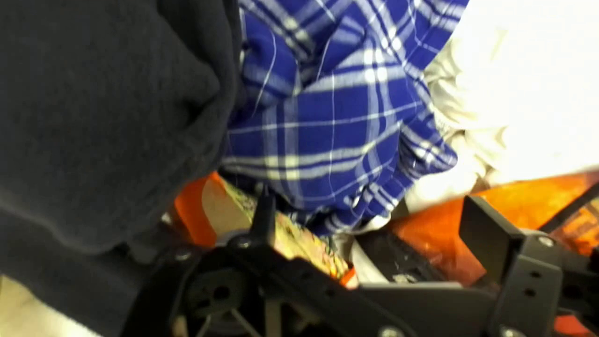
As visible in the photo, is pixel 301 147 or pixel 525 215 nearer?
pixel 301 147

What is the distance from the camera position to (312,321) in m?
0.080

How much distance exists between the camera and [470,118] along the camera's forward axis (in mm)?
343

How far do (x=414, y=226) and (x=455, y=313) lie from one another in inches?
12.69

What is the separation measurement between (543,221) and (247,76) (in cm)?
31.7

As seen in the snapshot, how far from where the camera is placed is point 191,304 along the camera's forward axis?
100 mm

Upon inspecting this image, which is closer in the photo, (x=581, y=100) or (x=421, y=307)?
(x=421, y=307)

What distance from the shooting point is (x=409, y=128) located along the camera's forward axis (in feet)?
1.177

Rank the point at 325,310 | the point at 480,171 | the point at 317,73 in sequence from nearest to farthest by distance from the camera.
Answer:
the point at 325,310, the point at 317,73, the point at 480,171

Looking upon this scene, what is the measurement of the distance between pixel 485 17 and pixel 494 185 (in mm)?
187

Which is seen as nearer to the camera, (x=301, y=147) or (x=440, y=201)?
(x=301, y=147)

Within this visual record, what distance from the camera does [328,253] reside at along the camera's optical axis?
390 millimetres

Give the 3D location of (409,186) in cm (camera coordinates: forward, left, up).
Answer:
(42.2, -13.3, -2.0)

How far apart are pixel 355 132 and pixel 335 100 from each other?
1.09 inches

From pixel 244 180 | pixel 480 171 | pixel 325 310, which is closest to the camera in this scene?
pixel 325 310

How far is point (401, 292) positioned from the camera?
94 millimetres

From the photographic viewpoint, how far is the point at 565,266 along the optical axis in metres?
0.108

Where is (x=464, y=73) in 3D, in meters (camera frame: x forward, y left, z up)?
(0.333, -0.158, 0.094)

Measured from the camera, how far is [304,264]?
0.096m

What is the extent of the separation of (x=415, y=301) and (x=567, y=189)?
355 millimetres

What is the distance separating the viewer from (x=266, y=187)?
330mm

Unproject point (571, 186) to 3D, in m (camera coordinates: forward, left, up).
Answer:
(0.352, -0.276, -0.017)

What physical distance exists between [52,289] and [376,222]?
32.0 cm
